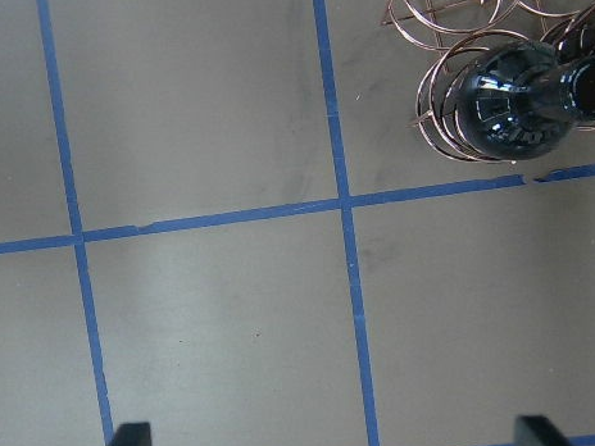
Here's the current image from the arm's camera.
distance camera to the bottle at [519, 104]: 34 cm
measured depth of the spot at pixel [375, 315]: 53 cm
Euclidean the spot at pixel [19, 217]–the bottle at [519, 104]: 44 cm
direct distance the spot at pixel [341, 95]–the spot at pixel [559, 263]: 24 cm
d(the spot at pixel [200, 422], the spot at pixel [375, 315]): 19 cm
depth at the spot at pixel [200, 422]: 55 cm
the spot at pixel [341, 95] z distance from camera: 51 cm
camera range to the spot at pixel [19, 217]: 54 cm
